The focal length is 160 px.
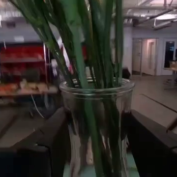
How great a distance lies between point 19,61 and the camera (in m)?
3.741

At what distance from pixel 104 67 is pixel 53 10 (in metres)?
0.040

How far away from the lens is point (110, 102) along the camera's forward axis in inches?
3.55

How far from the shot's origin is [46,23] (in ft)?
0.270

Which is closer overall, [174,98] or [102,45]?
[102,45]

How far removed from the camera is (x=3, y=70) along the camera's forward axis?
375.4cm

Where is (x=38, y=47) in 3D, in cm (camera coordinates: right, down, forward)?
(-121.5, -97.6, 380.6)

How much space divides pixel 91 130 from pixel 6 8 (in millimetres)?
4868

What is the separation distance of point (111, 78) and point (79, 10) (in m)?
0.040

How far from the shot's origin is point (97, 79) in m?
0.092

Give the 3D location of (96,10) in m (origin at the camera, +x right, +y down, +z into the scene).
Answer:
(0.004, -0.041, 0.084)

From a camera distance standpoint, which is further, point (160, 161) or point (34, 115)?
point (34, 115)

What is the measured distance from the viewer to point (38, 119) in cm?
331.1

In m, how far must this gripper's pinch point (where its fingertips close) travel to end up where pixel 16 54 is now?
4.105

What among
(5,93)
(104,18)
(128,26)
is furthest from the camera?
(128,26)

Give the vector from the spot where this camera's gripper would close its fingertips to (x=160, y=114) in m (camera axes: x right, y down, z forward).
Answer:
(1.514, 0.523, 3.250)

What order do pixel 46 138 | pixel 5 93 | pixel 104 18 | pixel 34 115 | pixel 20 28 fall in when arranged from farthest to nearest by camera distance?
pixel 20 28, pixel 34 115, pixel 5 93, pixel 104 18, pixel 46 138

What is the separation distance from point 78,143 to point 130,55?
5446 millimetres

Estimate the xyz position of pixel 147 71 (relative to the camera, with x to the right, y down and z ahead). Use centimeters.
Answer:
(194.9, -55.8, 528.5)

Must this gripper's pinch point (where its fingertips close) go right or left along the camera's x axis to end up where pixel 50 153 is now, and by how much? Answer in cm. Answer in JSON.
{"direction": "left", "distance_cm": 2.2}

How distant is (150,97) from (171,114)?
3.857ft

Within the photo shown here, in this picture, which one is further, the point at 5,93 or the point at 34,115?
the point at 34,115

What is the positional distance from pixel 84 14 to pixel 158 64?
5655mm

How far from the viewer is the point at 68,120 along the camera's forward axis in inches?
3.69

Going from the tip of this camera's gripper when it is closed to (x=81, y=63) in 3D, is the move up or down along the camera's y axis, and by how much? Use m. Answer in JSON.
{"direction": "up", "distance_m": 0.034}

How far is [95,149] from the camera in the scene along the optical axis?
0.317ft

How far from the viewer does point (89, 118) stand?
9.2cm
